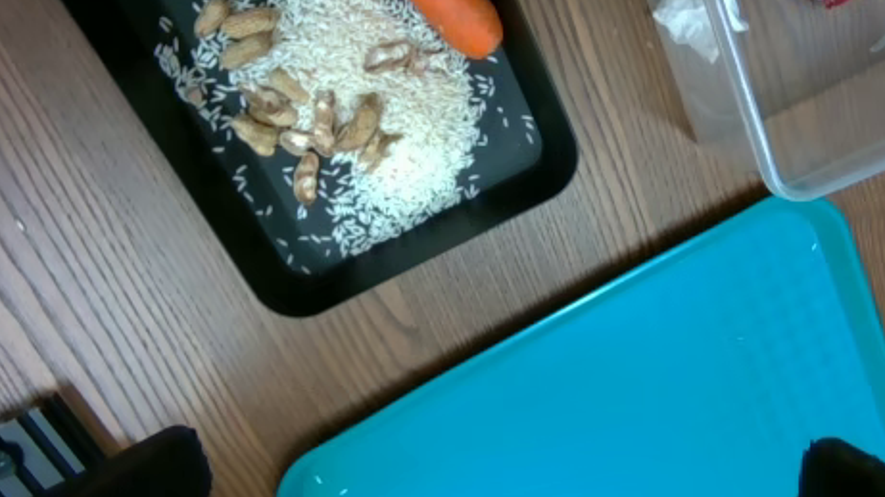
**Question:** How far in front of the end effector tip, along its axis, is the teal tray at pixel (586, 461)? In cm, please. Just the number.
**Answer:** 25.0

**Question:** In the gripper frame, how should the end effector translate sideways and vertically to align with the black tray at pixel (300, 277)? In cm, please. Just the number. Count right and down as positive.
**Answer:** [-11.8, 10.4]

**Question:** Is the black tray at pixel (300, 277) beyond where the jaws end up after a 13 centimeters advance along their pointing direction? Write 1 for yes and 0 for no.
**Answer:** 1

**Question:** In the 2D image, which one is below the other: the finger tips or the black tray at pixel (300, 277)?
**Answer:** the finger tips

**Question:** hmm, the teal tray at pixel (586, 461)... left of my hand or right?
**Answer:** right

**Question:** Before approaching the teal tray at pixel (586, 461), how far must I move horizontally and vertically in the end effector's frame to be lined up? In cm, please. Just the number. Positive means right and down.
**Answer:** [5.6, 25.4]

